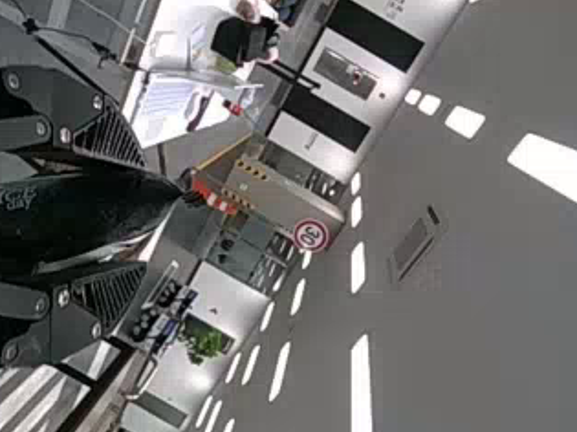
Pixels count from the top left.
For pixel [570, 143] and pixel [319, 68], which is farther from the camera? Answer in JSON.
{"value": "pixel [319, 68]"}

Pick the nearer of pixel [6, 350] and pixel [169, 412]. Answer in JSON.
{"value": "pixel [6, 350]"}

Report the point-to-point distance between pixel [6, 350] and pixel [570, 143]. [cm] Answer in JSON.
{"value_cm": 343}

I'd like to know the distance between pixel [572, 176] and pixel [319, 68]. [cm] Answer in JSON.
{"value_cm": 697}

How far does pixel [381, 48] sit from pixel [574, 248]? [cm] Answer in JSON.
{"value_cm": 739}

How far into the scene is pixel [572, 176], counting from the camera? [cm] Answer in JSON.
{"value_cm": 256}

Where along the depth axis is pixel [381, 48], counting from the camera? [cm] Answer in JSON.
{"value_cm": 859}

I want to know how far pixel [574, 248] is from the camera. [cm] Answer in JSON.
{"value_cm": 226}

